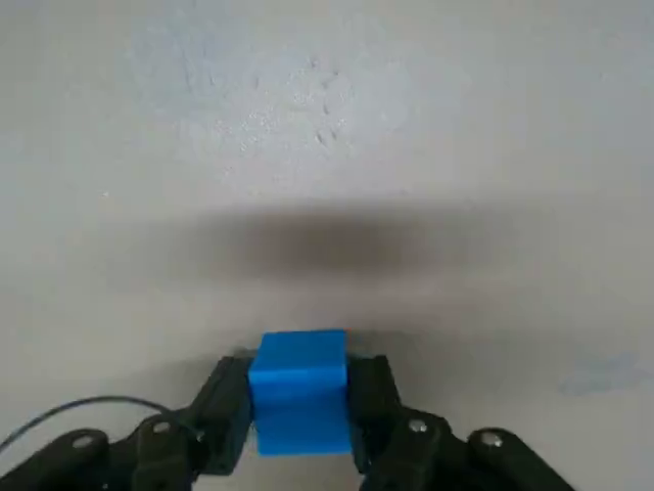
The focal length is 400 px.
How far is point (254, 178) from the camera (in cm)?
16.1
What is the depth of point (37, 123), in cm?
15.7
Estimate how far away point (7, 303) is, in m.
0.17
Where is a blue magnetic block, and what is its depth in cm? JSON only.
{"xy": [298, 391], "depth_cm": 13.2}
